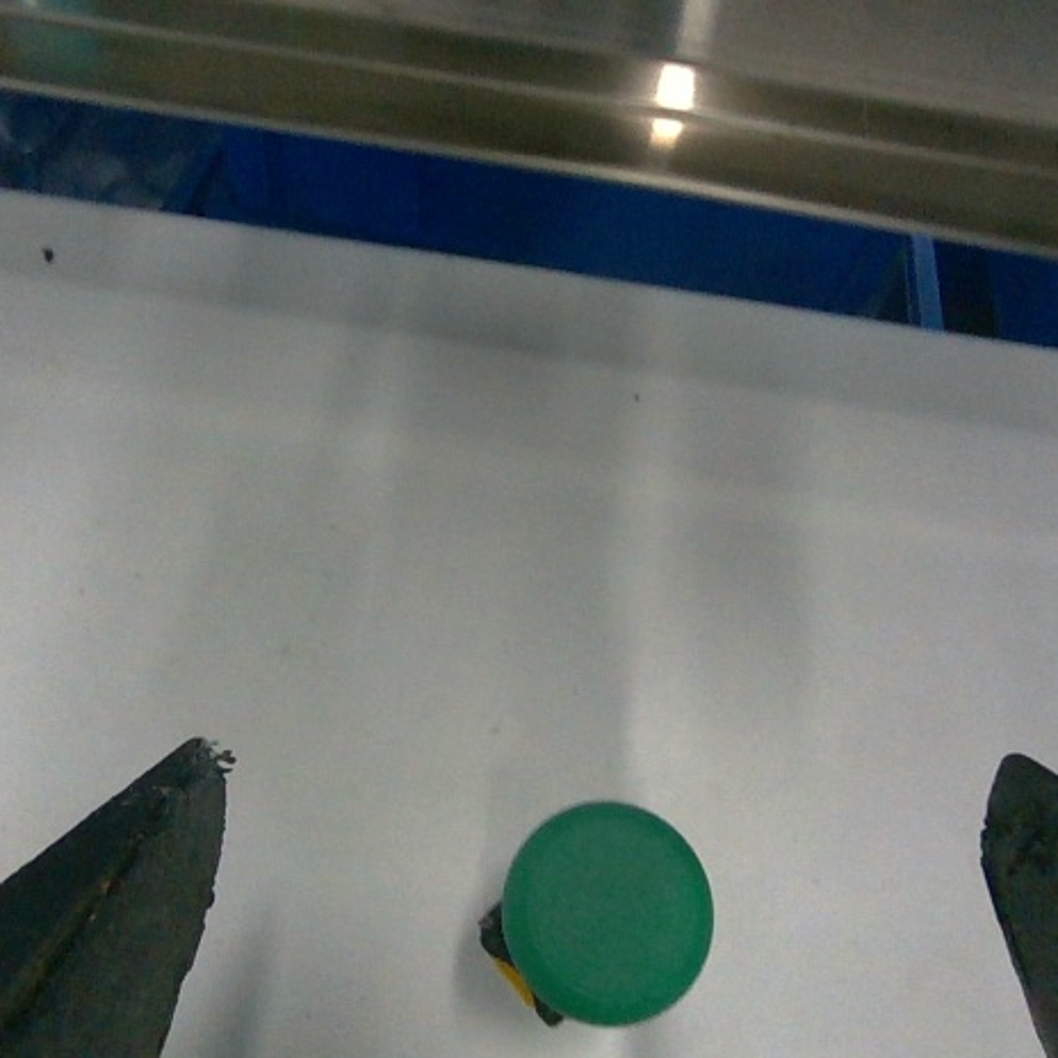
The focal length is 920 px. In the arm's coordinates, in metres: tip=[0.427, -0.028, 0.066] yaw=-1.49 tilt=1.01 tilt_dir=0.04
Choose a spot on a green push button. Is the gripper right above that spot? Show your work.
Green push button: pixel (607, 910)
Where the gripper would land: (542, 866)
Gap right in the picture ≈ 0.012 m
Gap up in the picture ≈ -0.007 m
Picture right, in the arm's axes = (cos(yaw), sin(yaw)) = (cos(-1.49), sin(-1.49)) = (0.081, -0.997)
Picture up, in the arm's axes = (-sin(yaw), cos(yaw)) = (0.997, 0.081)
Move = gap right · picture right + gap up · picture up = 0.012 · (0.081, -0.997) + (-0.007) · (0.997, 0.081) = (-0.006, -0.013) m
New position = tip + move = (0.427, -0.028) + (-0.006, -0.013) = (0.421, -0.041) m
Distance to move = √((-0.006)² + (-0.013)²) = 0.014 m
Lined up (within 0.02 m)? 0.014 < 0.02, so yes
